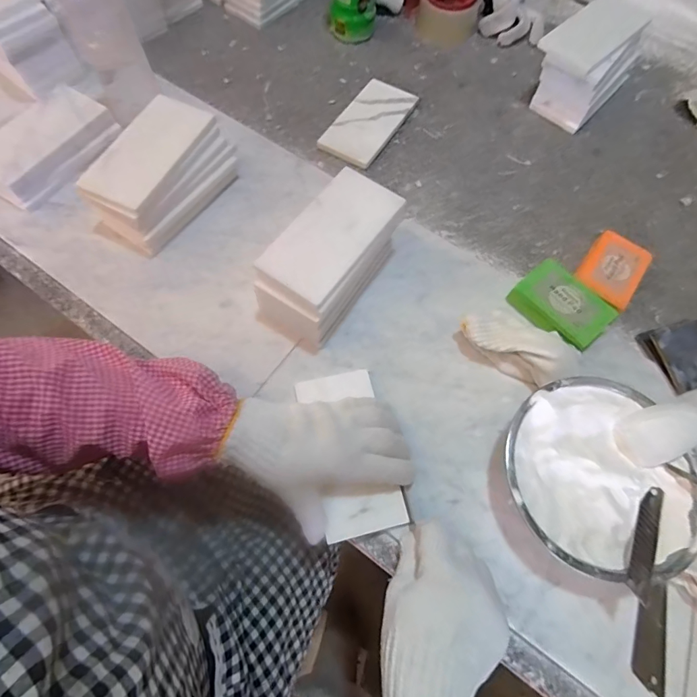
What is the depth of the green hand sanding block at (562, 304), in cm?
45.6
